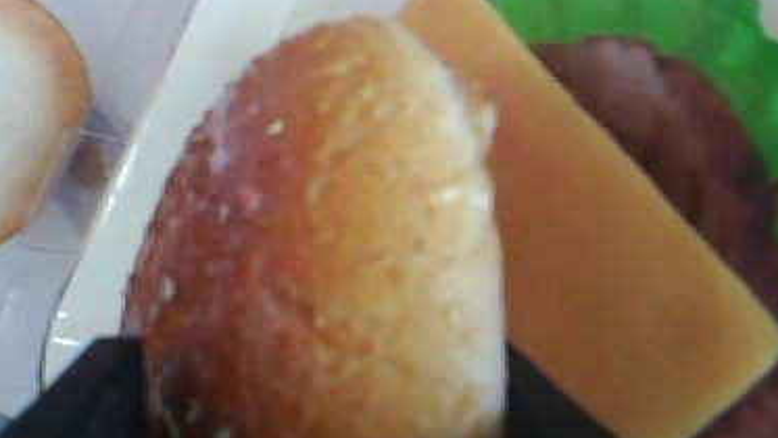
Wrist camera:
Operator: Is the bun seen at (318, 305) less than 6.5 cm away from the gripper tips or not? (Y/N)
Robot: Y
